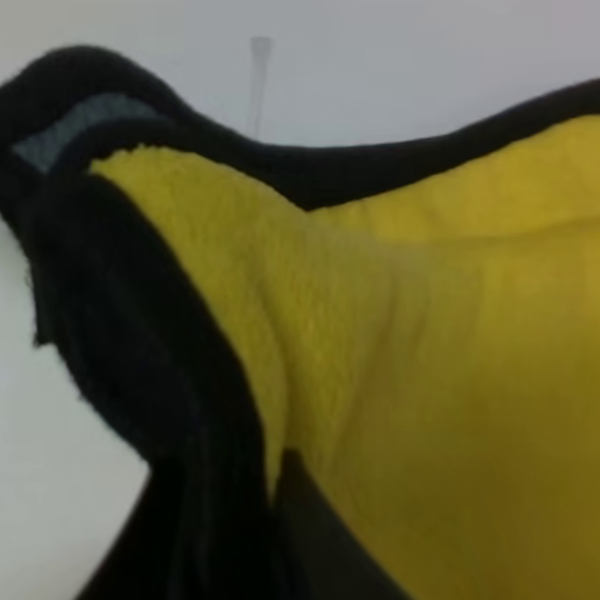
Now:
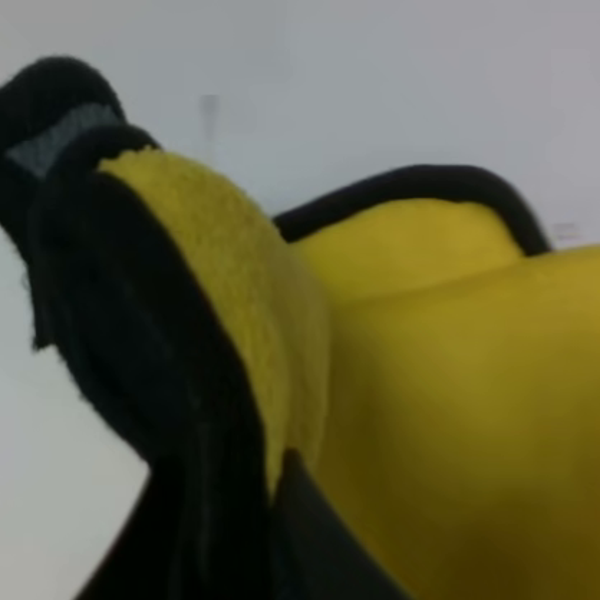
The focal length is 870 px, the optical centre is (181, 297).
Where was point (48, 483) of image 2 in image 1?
[34, 473]
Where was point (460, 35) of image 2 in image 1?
[548, 16]
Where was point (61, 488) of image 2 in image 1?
[49, 481]
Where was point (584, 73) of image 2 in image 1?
out of view
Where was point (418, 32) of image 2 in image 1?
[504, 6]
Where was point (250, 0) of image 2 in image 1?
out of view
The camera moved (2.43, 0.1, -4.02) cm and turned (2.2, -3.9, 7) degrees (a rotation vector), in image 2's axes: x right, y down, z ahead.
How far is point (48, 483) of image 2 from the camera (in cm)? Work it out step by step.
Match in image 1: (34, 473)
Lens distortion: small
Without the rotation = (34, 473) rotated by (-2.2, 3.9, -7) degrees = (118, 519)
Parallax in x = 118 − 48 = 70 px
Pixels from centre = 118 − 181 = -63 px
Depth = (focal length × move right − pixels from centre × move ahead) / parallax = (870 × 2.43 − (-63) × (-4.02)) / 70 = (2114.1 − 253.26) / 70 = 1860.84 / 70 = 26.6 cm
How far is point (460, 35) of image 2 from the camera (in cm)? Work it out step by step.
Match in image 1: (548, 16)
Lens distortion: small
Without the rotation = (548, 16) rotated by (-2.2, 3.9, -7) degrees = (578, -2)
Parallax in x = 578 − 460 = 118 px
Pixels from centre = 578 − 181 = 397 px
Depth = (focal length × move right − pixels from centre × move ahead) / parallax = (870 × 2.43 − 397 × (-4.02)) / 118 = (2114.1 − (-1595.94)) / 118 = 3710.04 / 118 = 31.4 cm
